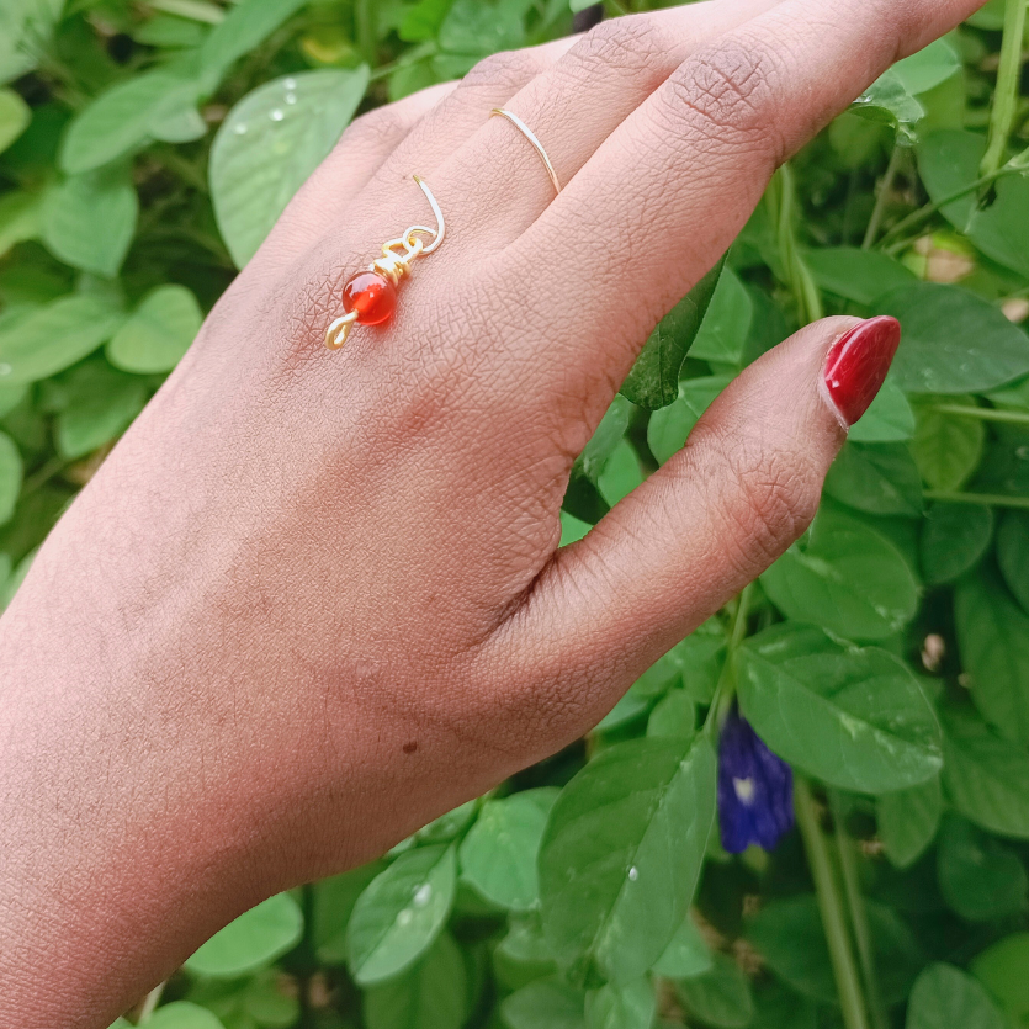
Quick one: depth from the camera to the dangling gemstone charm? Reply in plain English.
From where the picture was taken, the dangling gemstone charm is about 188 millimeters away.
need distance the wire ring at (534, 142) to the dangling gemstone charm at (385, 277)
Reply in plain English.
The segment joining the wire ring at (534, 142) and the dangling gemstone charm at (385, 277) has a length of 30 millimeters.
